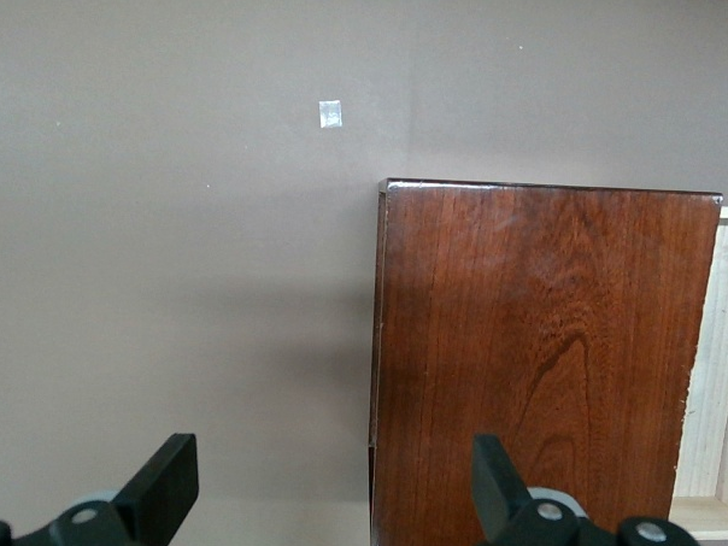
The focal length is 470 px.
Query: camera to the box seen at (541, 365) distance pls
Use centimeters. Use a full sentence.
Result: The box seen at (541, 365) has a depth from the camera of 37.0 cm.
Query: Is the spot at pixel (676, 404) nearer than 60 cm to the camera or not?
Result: Yes
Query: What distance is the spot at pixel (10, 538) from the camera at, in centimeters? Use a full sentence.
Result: The distance from the camera to the spot at pixel (10, 538) is 10.4 cm.
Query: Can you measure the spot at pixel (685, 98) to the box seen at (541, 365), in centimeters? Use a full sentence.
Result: The spot at pixel (685, 98) and the box seen at (541, 365) are 40.0 cm apart.
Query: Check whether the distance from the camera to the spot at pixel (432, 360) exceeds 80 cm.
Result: No
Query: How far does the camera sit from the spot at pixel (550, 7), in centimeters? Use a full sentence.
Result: In this image, the depth of the spot at pixel (550, 7) is roughly 52.0 cm.
